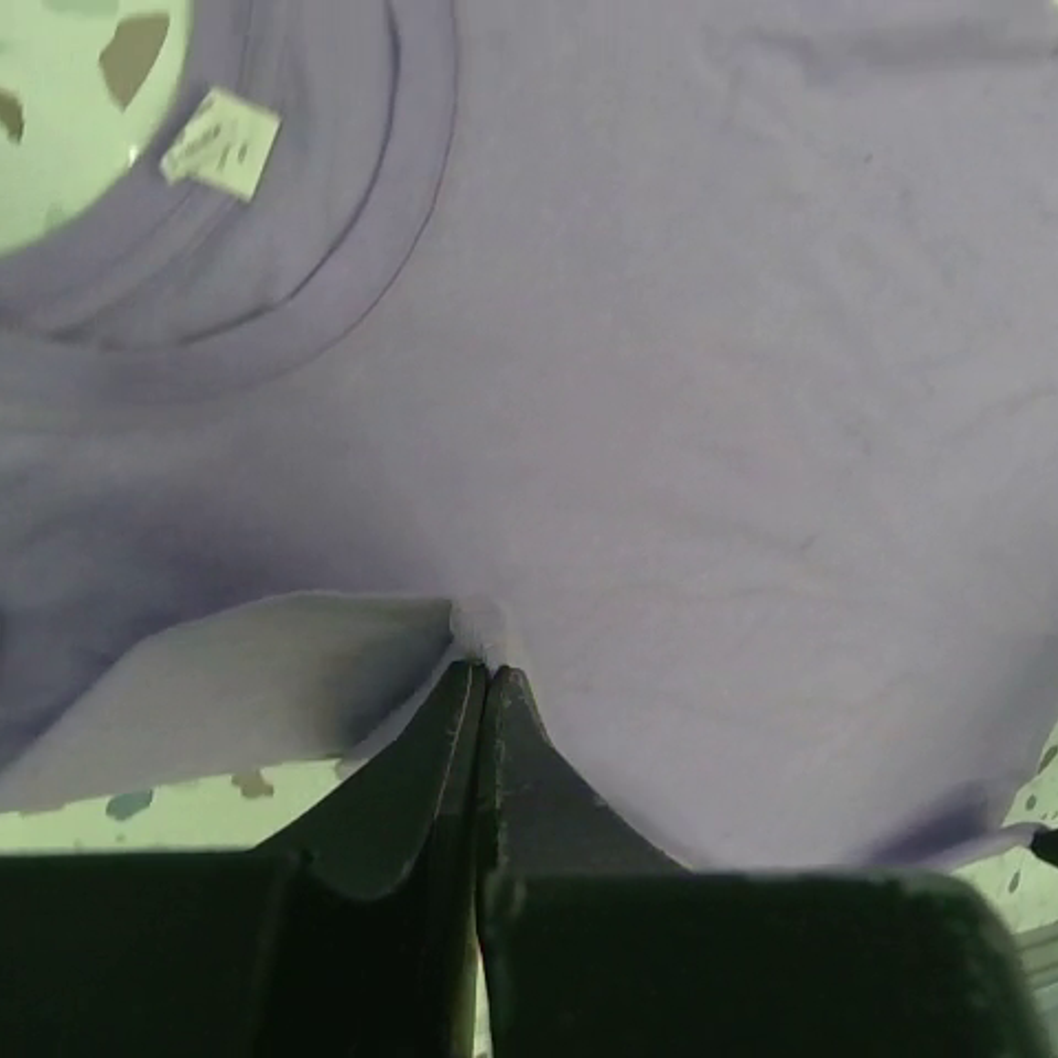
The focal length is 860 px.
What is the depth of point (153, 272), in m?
0.249
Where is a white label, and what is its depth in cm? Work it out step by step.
Position in the image: (223, 144)
Endpoints: (205, 184), (239, 98)
Size in pixels = √((239 − 205)² + (184 − 98)²) = 92 px
True size ≈ 2.7 cm
Depth = focal length × true size ÷ size in pixels = 860 × 2.7 ÷ 92 = 25.2 cm
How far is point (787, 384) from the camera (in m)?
0.384
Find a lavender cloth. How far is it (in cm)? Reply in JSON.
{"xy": [728, 408], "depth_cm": 37.1}
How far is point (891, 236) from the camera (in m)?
0.389
